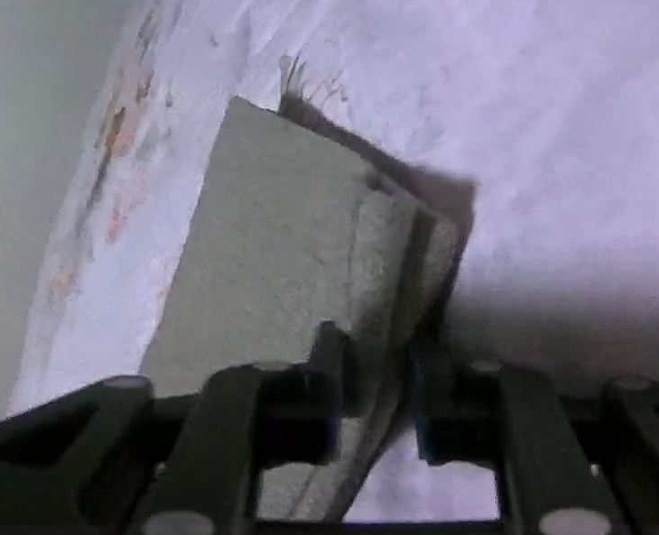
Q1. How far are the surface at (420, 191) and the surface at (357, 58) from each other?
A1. Estimated: 6.8 centimeters.

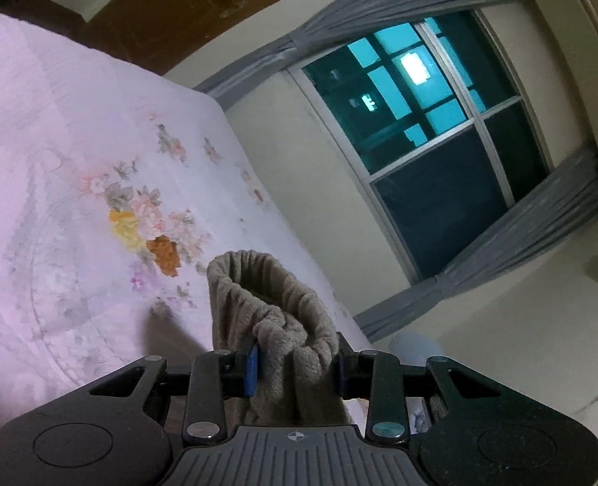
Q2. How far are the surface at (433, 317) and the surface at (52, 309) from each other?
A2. Estimated: 224.9 centimeters.

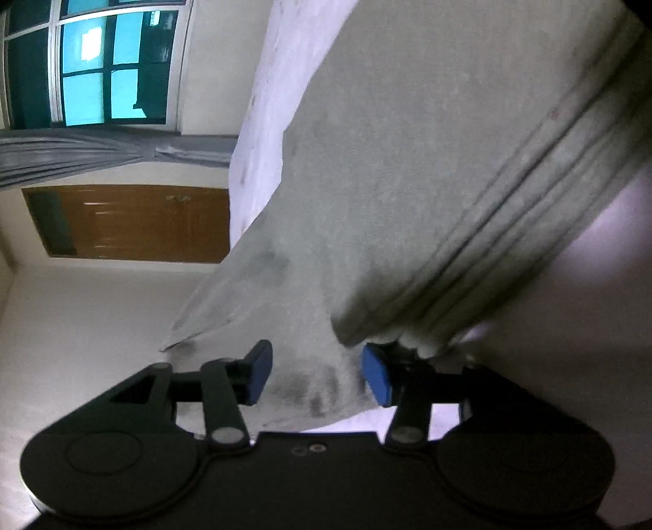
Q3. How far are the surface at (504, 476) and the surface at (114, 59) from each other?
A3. Estimated: 218.2 centimeters.

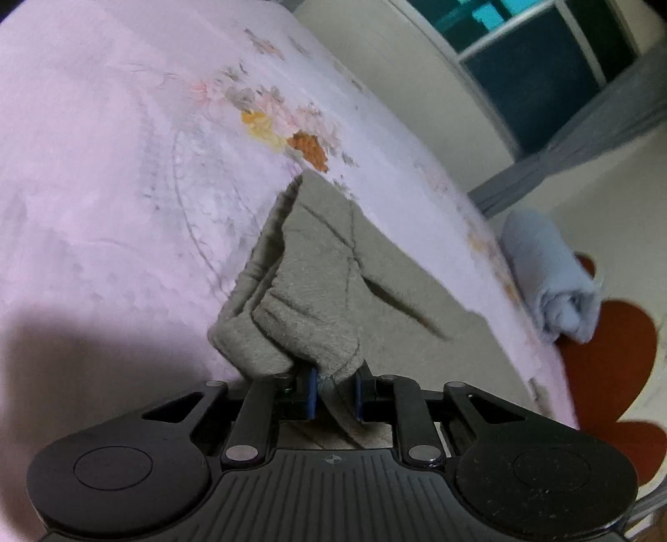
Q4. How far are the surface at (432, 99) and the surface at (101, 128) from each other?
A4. Estimated: 178.9 centimeters.

